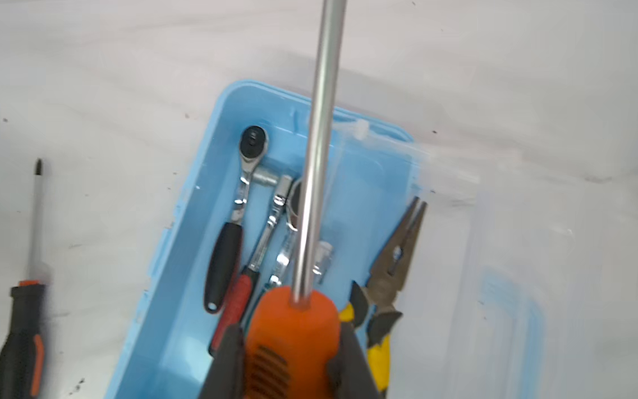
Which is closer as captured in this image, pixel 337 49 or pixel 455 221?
pixel 337 49

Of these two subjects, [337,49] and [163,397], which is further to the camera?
[163,397]

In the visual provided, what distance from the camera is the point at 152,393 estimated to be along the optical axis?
1.038ft

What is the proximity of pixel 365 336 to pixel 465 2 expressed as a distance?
0.310 m

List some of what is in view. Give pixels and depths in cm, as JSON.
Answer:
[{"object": "long screwdriver", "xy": [321, 108], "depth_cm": 8.7}]

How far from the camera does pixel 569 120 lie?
1.176 ft

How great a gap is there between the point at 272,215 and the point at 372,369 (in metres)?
0.132

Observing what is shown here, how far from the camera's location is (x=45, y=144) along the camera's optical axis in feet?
1.097

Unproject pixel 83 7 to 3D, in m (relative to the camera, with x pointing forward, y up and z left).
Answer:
(0.351, 0.189, 0.248)

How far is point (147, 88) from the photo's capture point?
13.57 inches

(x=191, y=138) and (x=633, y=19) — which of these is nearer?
(x=191, y=138)

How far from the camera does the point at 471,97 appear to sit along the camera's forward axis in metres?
0.357

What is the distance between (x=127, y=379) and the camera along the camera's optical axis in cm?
26.3

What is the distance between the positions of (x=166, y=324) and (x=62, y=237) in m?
0.126

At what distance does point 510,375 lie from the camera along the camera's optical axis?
33.4cm

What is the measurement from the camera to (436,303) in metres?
0.337

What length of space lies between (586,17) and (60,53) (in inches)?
20.60

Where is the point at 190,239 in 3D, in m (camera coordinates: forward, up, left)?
(0.296, -0.028, 0.102)
